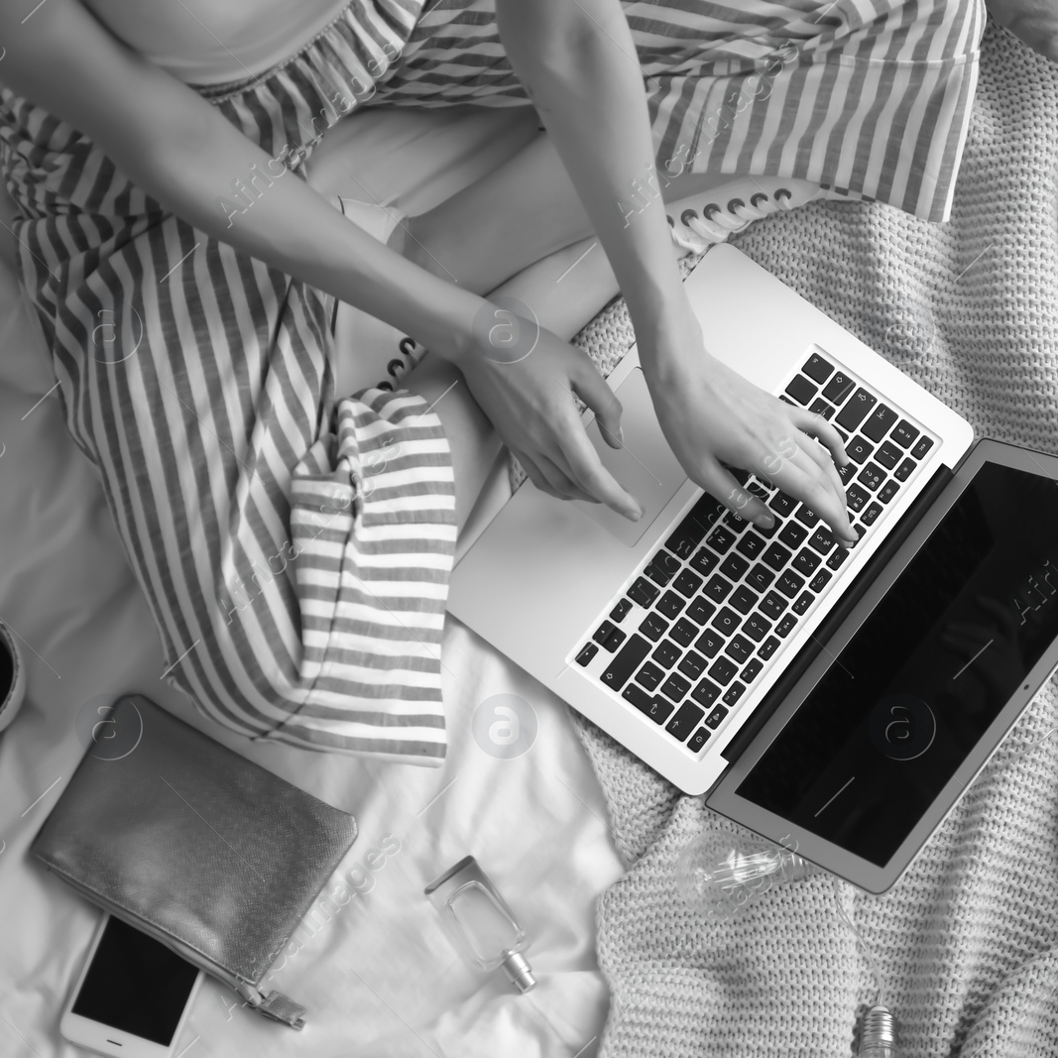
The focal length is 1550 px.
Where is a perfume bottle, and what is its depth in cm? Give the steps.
Position in the image: (481, 922)
Edge pixels: (444, 873), (529, 989)
Size in the image = sqrt((529 - 444)**2 + (989 - 873)**2) = 144 px
Real size ~ 10.0 cm
Depth = focal length * real size / size in the image = 1550 * 10.0 / 144 = 107.6 cm
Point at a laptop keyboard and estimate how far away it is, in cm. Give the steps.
Position in the image: (748, 571)
Edge pixels: (633, 705), (886, 407)
Size in the image = sqrt((886 - 633)**2 + (705 - 407)**2) = 391 px
Real size ~ 27.3 cm
Depth = focal length * real size / size in the image = 1550 * 27.3 / 391 = 108.2 cm
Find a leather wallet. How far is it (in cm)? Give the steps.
Position in the image: (193, 848)
Edge pixels: (82, 762), (295, 923)
Size in the image = sqrt((295 - 82)**2 + (923 - 762)**2) = 267 px
Real size ~ 18.5 cm
Depth = focal length * real size / size in the image = 1550 * 18.5 / 267 = 107.4 cm
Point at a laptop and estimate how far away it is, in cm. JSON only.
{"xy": [811, 613], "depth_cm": 107.7}
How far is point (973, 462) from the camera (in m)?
1.085
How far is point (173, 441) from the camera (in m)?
1.038
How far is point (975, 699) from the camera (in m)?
1.020
